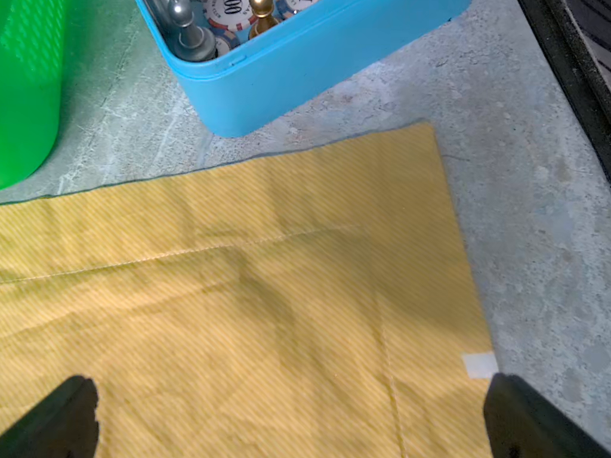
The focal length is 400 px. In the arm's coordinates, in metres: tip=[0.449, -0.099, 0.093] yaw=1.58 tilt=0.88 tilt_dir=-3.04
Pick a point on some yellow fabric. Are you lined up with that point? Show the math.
Yellow fabric: at (258, 297)
Spot straight below the gripper: (302, 383)
Offset right in the picture ~ -0.021 m
Offset up in the picture ~ 0.034 m
Picture right, in the arm's axes = (cos(yaw), sin(yaw)) = (cos(1.58), sin(1.58)) = (-0.009, 1.000)
Picture up, in the arm's axes = (-sin(yaw), cos(yaw)) = (-1.000, -0.009)
Move = offset right * picture right + offset up * picture up = -0.021 * (-0.009, 1.000) + 0.034 * (-1.000, -0.009) = (-0.034, -0.021) m
Goal = tip + move = (0.449, -0.099) + (-0.034, -0.021) = (0.415, -0.120) m
Distance to move = sqrt((-0.034)**2 + (-0.021)**2) = 0.040 m
Lined up (within 0.02 m)? 0.040 >= 0.02, so no
